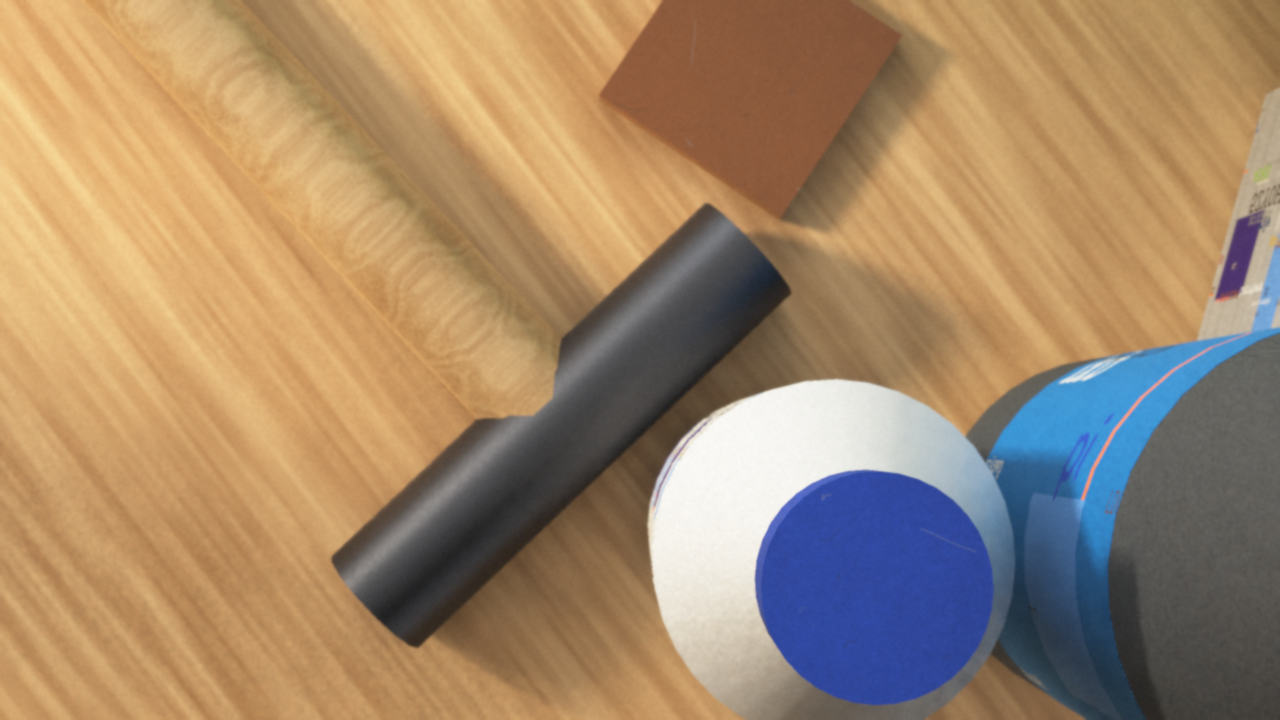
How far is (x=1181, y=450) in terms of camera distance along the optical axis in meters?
0.248

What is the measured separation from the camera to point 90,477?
416 millimetres

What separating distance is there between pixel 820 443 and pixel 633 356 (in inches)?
4.72

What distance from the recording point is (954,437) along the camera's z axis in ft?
0.960

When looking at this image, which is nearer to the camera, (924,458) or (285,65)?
(924,458)

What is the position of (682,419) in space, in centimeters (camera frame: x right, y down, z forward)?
(0.9, 1.3, 41.7)

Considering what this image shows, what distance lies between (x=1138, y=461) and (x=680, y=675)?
17.0 cm

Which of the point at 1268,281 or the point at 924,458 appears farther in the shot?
the point at 1268,281

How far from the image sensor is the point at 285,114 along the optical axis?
39.4cm

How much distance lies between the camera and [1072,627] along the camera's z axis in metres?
0.292

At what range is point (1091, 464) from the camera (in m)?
0.291

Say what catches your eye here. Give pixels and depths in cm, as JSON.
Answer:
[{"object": "hammer", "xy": [454, 313], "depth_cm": 39.2}]

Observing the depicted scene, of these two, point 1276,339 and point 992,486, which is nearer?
point 1276,339

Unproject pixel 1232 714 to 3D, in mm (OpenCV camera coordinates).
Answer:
(71, 42, 225)

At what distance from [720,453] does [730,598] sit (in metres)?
0.026

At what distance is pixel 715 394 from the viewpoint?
417 millimetres

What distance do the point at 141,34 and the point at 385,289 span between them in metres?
0.075

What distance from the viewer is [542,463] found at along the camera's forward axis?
39.0 cm
